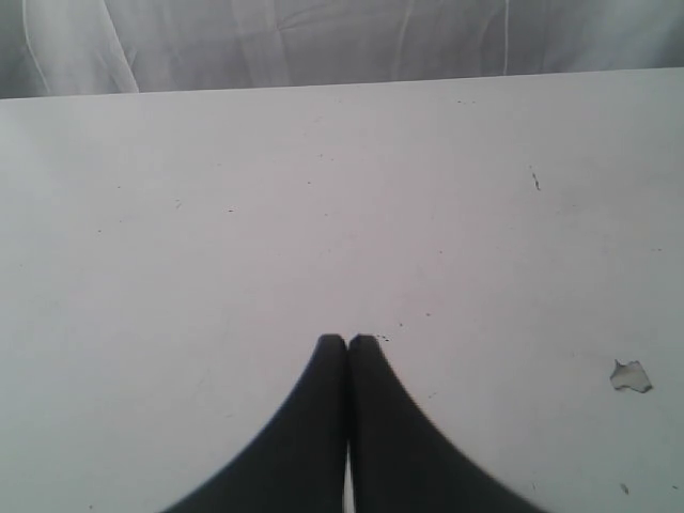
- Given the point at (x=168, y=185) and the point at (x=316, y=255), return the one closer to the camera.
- The point at (x=316, y=255), it seems.
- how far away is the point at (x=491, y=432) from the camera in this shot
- 10.9 in, roughly.
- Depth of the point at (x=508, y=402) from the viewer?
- Roughly 11.5 in.
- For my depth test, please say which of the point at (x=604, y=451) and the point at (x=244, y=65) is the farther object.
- My answer is the point at (x=244, y=65).
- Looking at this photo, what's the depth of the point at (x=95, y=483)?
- Somewhere near 10.7 in.
